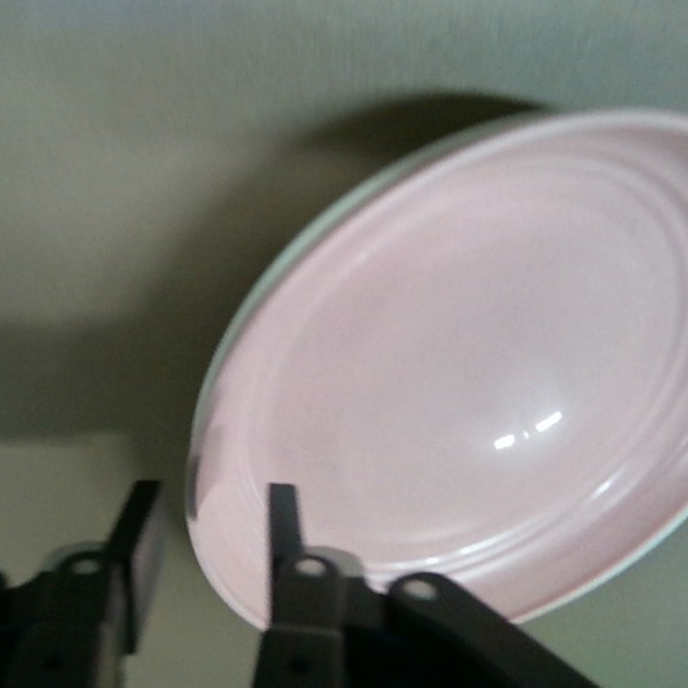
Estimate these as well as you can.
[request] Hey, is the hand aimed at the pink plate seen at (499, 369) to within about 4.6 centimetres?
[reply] No.
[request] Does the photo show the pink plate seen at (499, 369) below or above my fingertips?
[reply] Above.
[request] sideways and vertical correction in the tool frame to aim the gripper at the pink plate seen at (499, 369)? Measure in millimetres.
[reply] 85 millimetres to the right and 40 millimetres up.
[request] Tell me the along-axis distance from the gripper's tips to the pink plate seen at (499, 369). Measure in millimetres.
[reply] Approx. 29 millimetres.
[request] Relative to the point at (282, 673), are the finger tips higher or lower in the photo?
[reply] Higher.
